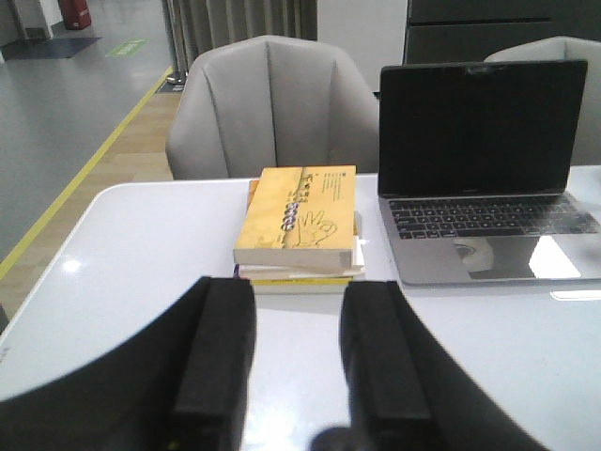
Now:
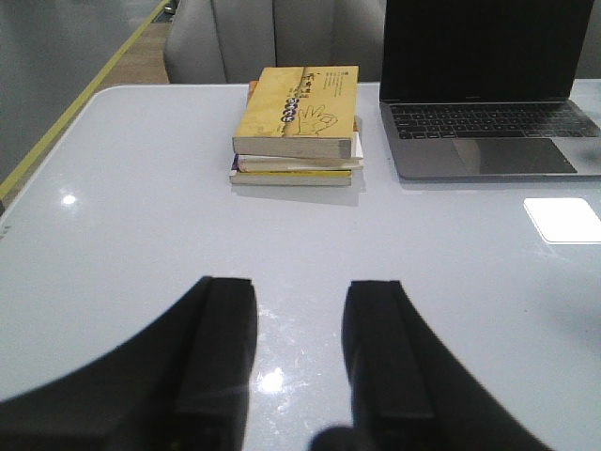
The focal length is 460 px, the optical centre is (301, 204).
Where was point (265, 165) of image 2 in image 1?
[266, 275]
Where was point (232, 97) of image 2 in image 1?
[233, 194]
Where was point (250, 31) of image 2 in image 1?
[250, 120]
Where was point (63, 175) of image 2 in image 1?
[63, 287]
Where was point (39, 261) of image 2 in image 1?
hidden
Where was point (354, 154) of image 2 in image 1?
[355, 262]
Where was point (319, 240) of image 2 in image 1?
[323, 360]
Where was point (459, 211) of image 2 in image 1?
[465, 323]
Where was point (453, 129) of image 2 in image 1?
[452, 227]
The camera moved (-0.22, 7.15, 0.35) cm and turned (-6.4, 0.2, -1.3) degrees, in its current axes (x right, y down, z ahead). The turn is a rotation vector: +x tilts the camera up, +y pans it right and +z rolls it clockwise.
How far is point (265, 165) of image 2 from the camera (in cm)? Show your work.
Same point in image 1: (266, 275)
Lens distortion: small
With the camera's turn undone = (266, 275) rotated by (6.4, -0.2, 1.3) degrees = (264, 222)
Disparity in y = 222 - 165 = 57 px
Pixels from centre = 222 - 204 = 18 px
Depth = (focal length · move down - pixels from centre · move ahead) / disparity = (460 · 7.15 - 18 · 0.35) / 57 = (3289 - 6.3) / 57 = 3282.7 / 57 = 57.6 cm
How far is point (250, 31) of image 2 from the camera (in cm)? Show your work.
Same point in image 1: (250, 120)
Lens distortion: small
With the camera's turn undone = (250, 120) rotated by (6.4, -0.2, 1.3) degrees = (250, 64)
Disparity in y = 64 - 31 = 33 px
Pixels from centre = 64 - 204 = -140 px
Depth = (focal length · move down - pixels from centre · move ahead) / disparity = (460 · 7.15 - (-140) · 0.35) / 33 = (3289 - (-49)) / 33 = 3338 / 33 = 101.2 cm
